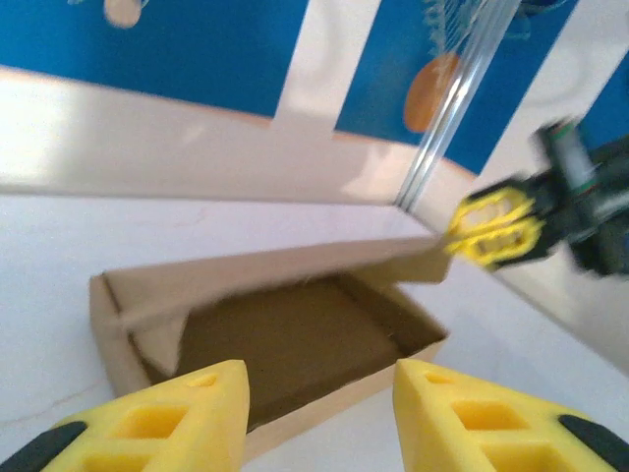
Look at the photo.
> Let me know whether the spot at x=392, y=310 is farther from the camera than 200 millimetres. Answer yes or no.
Yes.
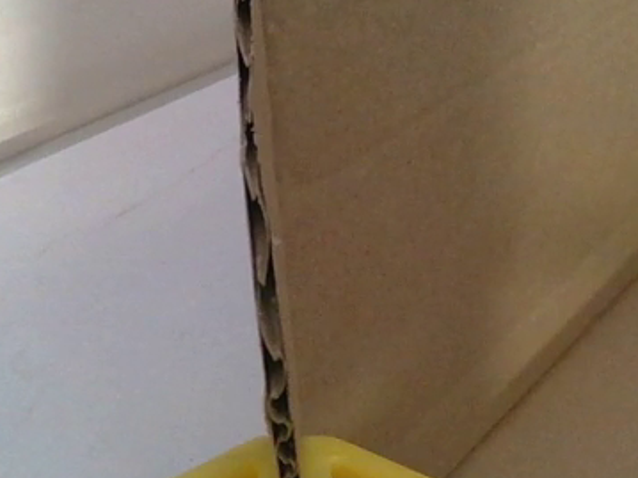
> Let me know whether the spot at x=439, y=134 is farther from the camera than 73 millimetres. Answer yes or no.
Yes.
